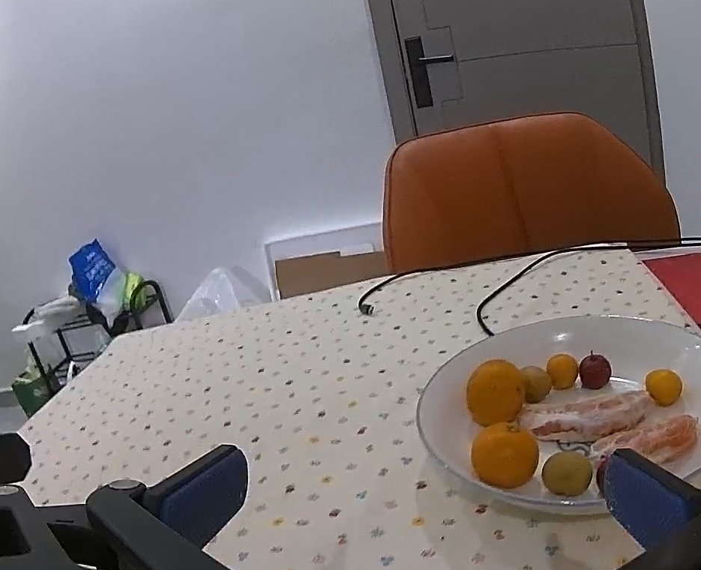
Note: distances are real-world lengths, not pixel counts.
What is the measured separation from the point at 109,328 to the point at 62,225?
1.554 ft

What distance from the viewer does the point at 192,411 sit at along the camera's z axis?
493mm

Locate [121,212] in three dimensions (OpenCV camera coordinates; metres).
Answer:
(-0.872, -0.279, 2.000)

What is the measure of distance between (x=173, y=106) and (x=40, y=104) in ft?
2.057

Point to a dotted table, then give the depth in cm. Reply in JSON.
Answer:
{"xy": [288, 392], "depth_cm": 48.4}

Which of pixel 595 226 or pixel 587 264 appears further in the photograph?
pixel 595 226

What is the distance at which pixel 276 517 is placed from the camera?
32.7 centimetres

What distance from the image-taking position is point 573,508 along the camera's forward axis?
240 millimetres

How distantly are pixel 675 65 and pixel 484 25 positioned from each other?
23.64 inches

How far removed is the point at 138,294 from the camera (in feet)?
6.419

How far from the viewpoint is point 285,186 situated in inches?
73.97

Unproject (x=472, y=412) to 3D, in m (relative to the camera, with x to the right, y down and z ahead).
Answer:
(0.078, 0.082, 0.350)

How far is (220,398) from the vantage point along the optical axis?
1.646ft

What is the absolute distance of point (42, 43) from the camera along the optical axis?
182.3 centimetres

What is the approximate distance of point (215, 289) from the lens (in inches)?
72.55

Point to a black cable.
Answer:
[505,283]

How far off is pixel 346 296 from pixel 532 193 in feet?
1.145

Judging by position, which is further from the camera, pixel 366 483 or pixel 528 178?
pixel 528 178

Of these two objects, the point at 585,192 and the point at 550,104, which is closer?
the point at 585,192
